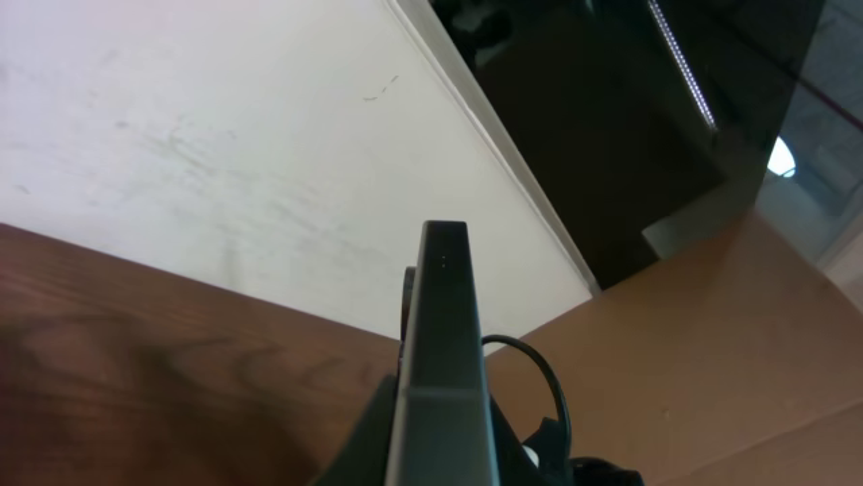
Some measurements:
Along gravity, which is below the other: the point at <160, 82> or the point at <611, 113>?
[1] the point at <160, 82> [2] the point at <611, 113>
[1] the point at <160, 82>
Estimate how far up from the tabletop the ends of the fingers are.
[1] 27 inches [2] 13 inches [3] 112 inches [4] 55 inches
[2] 13 inches
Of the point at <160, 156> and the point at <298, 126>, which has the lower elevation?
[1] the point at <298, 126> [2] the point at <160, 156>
[2] the point at <160, 156>
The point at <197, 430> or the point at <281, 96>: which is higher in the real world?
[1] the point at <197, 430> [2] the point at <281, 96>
[2] the point at <281, 96>
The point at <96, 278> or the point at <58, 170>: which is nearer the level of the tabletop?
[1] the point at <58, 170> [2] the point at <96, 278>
[2] the point at <96, 278>
